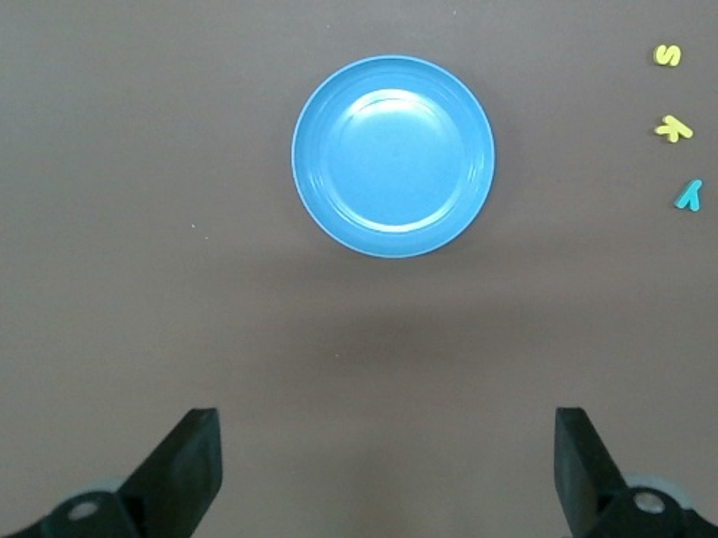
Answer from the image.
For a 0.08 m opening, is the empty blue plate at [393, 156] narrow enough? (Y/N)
N

